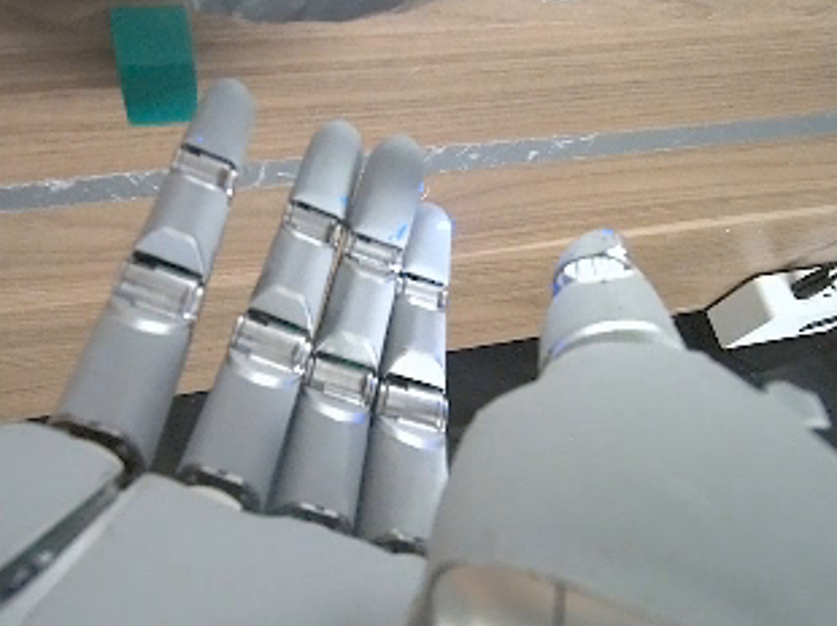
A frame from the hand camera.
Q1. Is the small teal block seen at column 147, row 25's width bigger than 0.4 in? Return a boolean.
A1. true

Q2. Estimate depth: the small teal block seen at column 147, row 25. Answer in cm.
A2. approximately 20.6 cm

